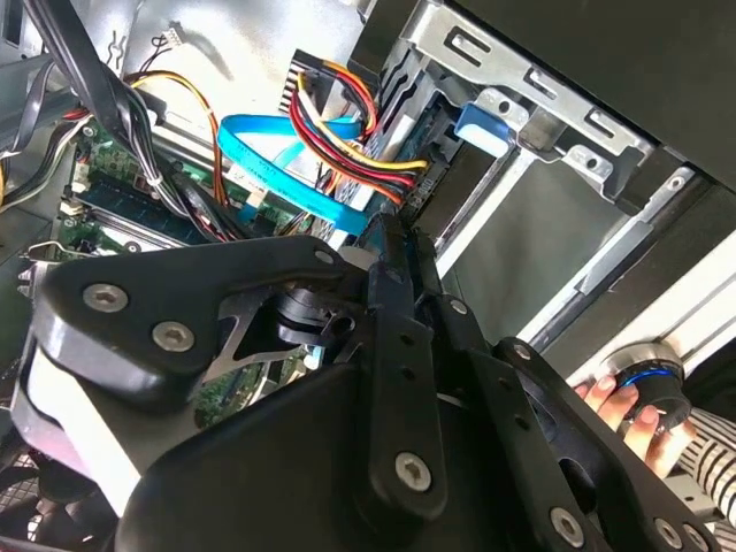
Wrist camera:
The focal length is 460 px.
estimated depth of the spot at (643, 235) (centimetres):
15
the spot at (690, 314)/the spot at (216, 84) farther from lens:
spot at (690, 314)
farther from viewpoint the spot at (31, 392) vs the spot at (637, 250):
spot at (637, 250)
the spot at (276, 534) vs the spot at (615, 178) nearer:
spot at (276, 534)
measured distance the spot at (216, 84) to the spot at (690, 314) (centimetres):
42
